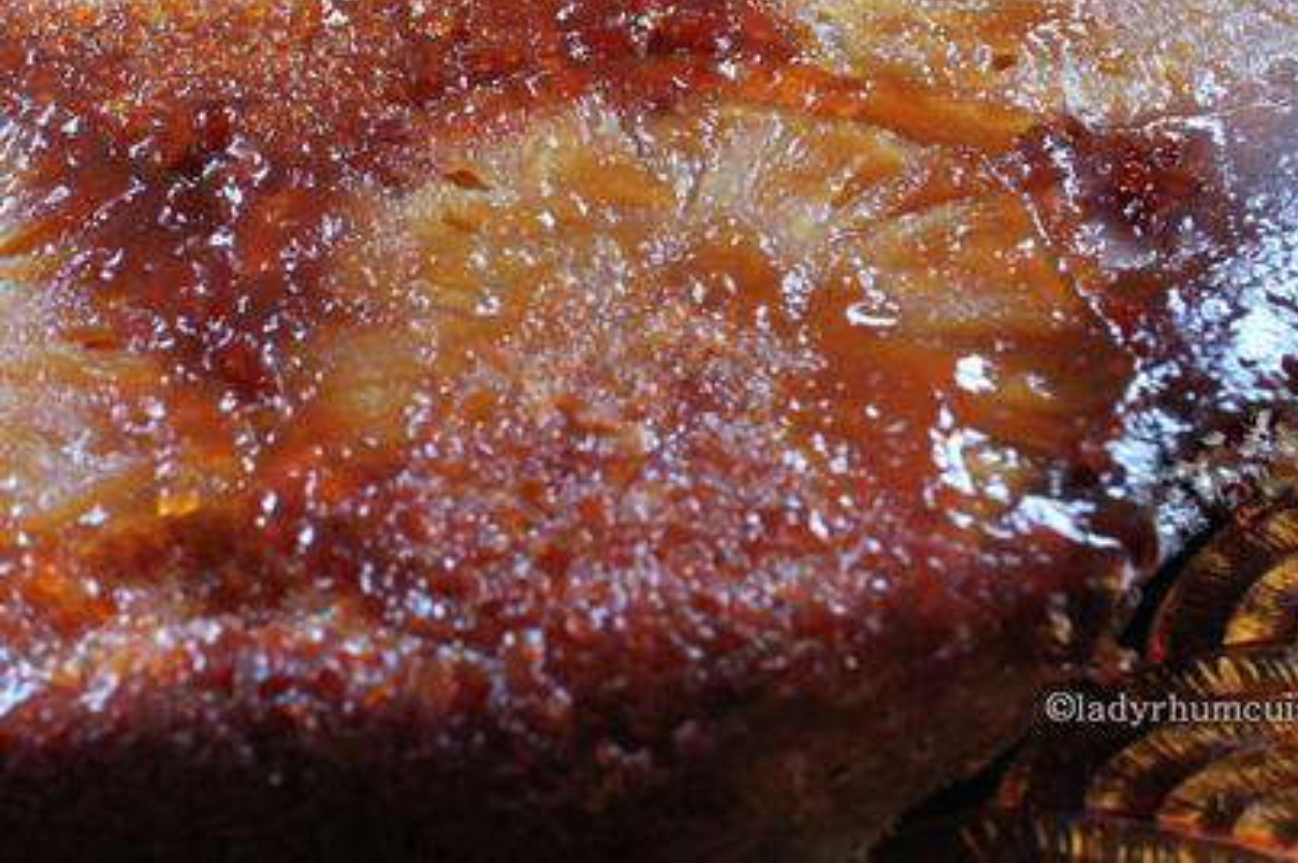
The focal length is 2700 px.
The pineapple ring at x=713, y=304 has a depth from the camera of 287 millimeters.
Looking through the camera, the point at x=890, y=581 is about 266 millimeters away.
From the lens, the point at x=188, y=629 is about 265 millimeters away.
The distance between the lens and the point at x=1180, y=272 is 295 millimeters.
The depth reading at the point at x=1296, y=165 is 307 millimeters.
